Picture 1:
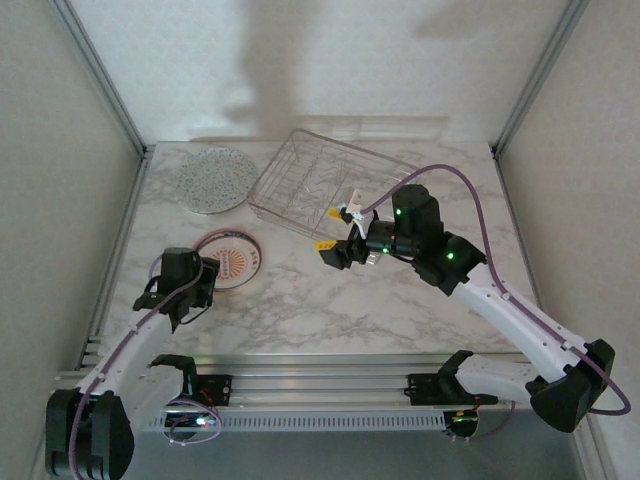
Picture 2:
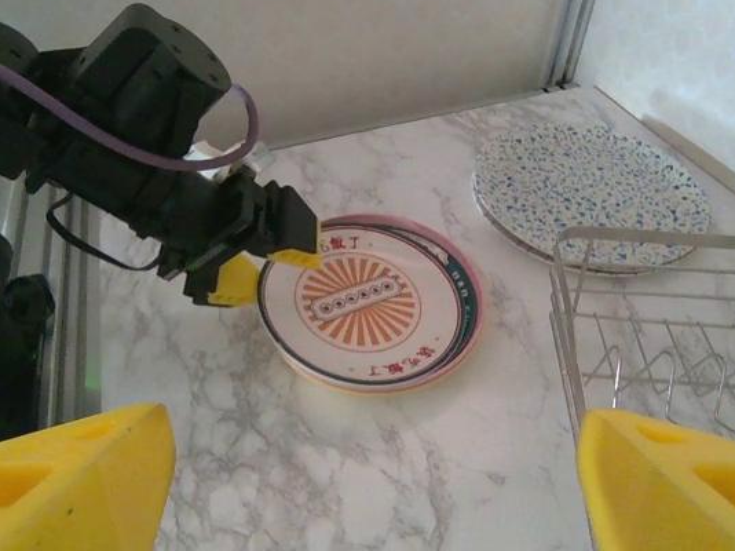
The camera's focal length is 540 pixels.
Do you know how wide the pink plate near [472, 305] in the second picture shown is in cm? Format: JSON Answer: {"answer_cm": 19.4}
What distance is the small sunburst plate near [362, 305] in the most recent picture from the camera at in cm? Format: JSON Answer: {"answer_cm": 48.5}
